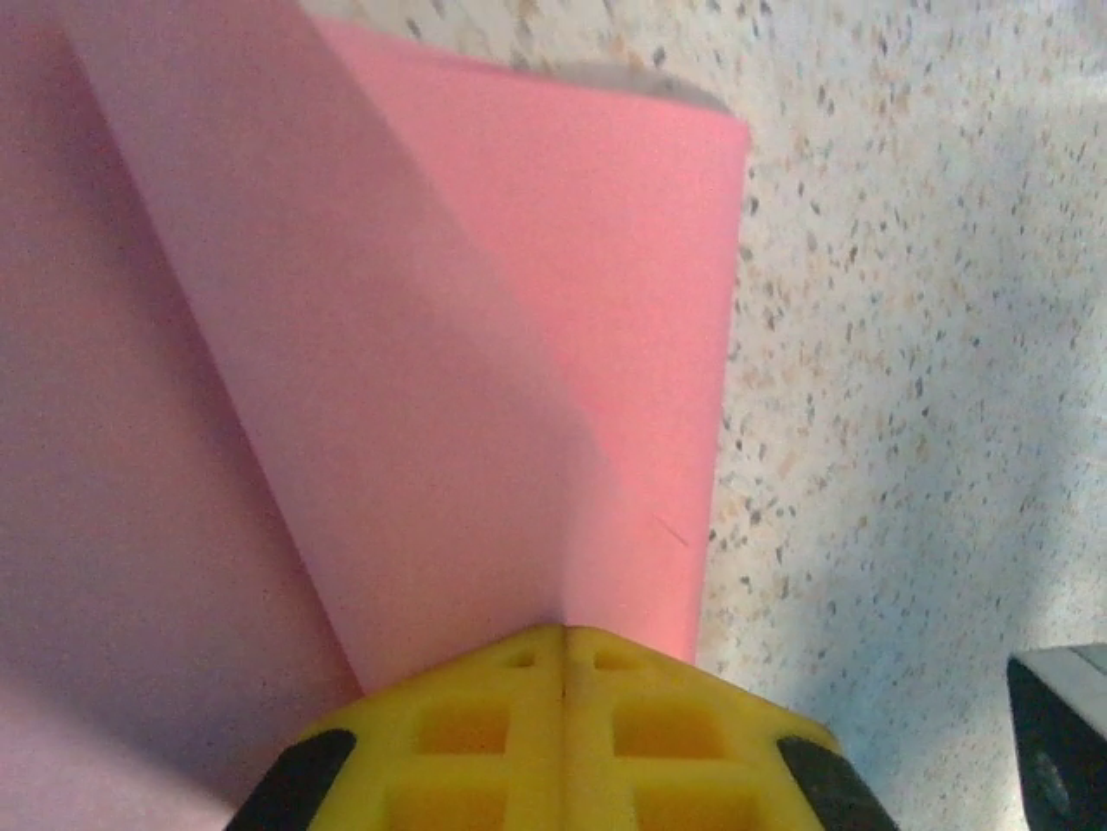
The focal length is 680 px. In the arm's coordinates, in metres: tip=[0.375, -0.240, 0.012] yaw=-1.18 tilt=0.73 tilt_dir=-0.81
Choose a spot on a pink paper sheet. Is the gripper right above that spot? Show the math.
Pink paper sheet: pixel (452, 269)
Going straight down, the gripper lands at: (555, 656)
Gap right in the picture: about -0.016 m
Gap up in the picture: about 0.054 m
Picture right, in the arm's axes = (cos(yaw), sin(yaw)) = (cos(-1.18), sin(-1.18)) = (0.381, -0.925)
Picture up, in the arm's axes = (-sin(yaw), cos(yaw)) = (0.925, 0.381)
Move = gap right * picture right + gap up * picture up = -0.016 * (0.381, -0.925) + 0.054 * (0.925, 0.381) = (0.044, 0.035) m
Target = tip + move = (0.375, -0.240) + (0.044, 0.035) = (0.419, -0.205) m
Distance to move = sqrt(0.044^2 + 0.035^2) = 0.056 m
Lined up (within 0.02 m)? 0.056 >= 0.02, so no
